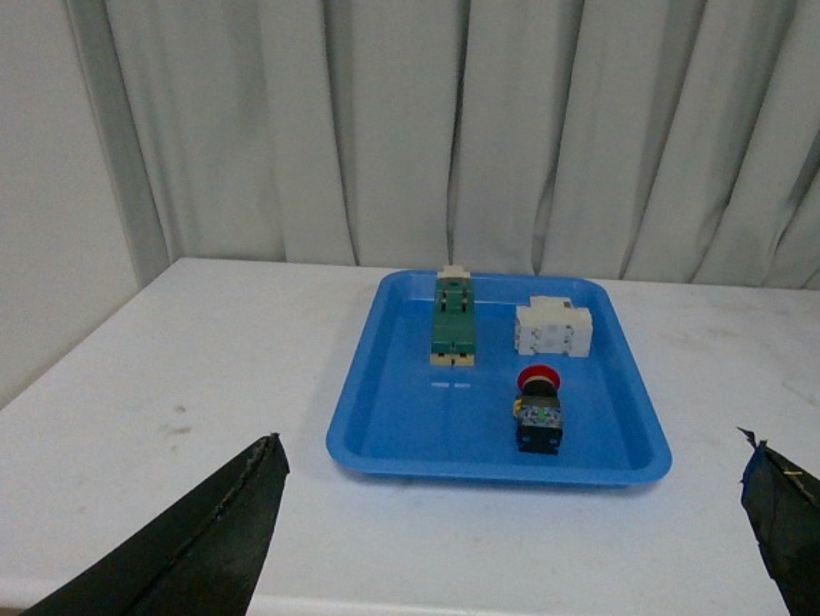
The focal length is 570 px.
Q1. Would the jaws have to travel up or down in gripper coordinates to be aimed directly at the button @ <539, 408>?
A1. down

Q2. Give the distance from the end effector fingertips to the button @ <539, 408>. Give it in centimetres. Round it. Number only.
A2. 37

